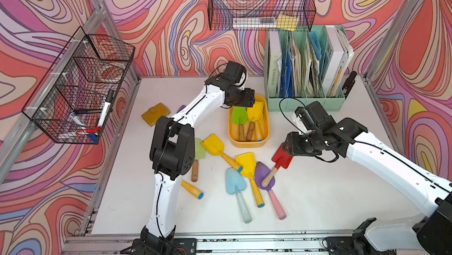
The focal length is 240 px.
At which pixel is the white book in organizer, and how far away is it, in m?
(339, 63), 0.985 m
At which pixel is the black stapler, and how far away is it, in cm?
(350, 82), 117.1 cm
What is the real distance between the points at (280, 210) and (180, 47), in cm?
80.9
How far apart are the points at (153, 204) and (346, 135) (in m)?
0.502
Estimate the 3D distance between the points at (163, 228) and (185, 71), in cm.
77.9
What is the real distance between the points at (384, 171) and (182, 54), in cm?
95.9
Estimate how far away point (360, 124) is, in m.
0.563
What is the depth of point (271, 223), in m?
0.813
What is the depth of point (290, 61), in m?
0.969
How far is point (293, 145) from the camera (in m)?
0.700
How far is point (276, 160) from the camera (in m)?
0.945
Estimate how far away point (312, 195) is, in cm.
86.5
